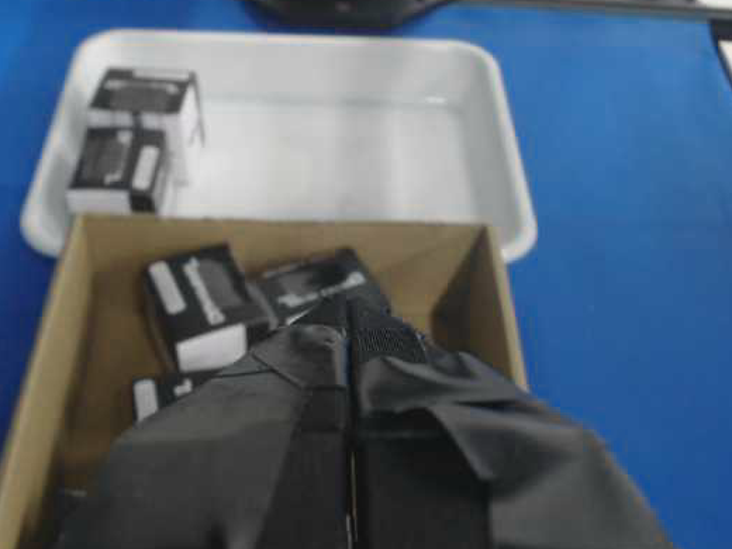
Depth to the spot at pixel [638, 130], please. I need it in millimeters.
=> Close to 617 millimeters.
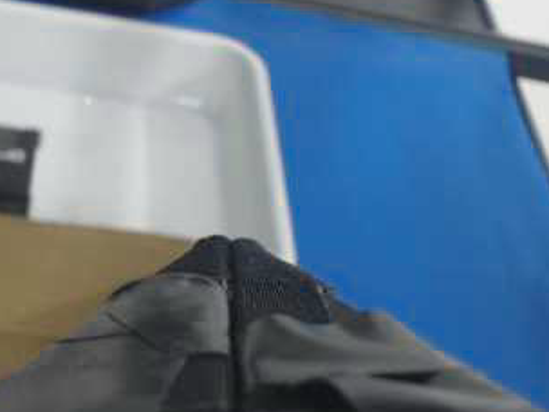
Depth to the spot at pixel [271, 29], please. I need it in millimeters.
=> Close to 756 millimeters.
